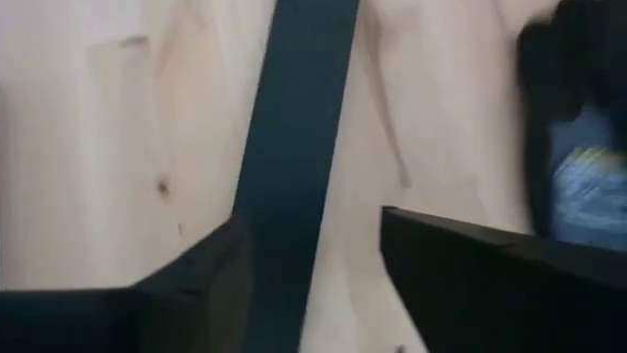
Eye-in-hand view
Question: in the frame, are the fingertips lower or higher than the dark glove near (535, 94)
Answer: Lower.

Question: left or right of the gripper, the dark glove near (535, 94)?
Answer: Right.

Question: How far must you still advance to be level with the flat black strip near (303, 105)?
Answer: 11.1 cm.

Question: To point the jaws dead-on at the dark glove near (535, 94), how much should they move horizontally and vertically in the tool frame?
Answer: Right 13.4 cm; up 2.1 cm.

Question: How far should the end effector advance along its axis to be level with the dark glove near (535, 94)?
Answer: 10.4 cm.

